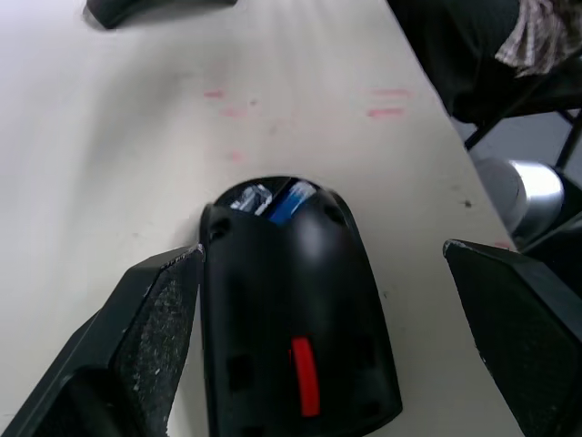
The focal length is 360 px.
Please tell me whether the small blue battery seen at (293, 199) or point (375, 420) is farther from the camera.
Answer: The small blue battery seen at (293, 199)
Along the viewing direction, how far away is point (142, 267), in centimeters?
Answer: 7.4 centimeters
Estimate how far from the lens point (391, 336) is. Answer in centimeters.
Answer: 13.4 centimeters
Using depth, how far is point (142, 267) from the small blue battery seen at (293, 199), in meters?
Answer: 0.077 meters
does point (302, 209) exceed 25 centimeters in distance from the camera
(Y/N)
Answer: N
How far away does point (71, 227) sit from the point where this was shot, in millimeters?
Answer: 154 millimeters
